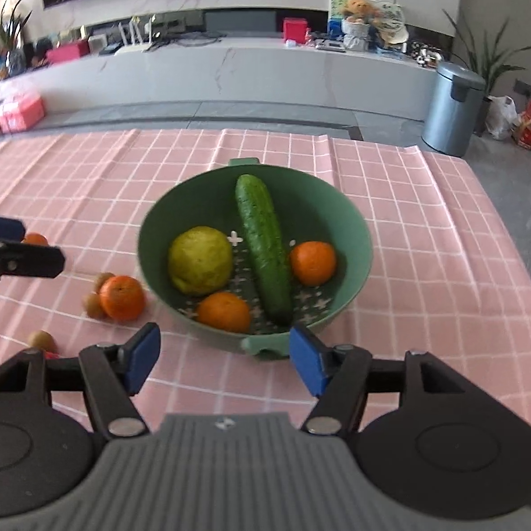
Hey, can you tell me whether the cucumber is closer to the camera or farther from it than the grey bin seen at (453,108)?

closer

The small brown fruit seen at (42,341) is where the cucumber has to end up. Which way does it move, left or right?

left

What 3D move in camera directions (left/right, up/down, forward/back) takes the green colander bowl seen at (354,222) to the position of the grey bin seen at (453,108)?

85 cm to the right, 58 cm up, 81 cm forward

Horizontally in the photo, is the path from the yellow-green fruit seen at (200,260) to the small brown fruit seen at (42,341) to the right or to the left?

left

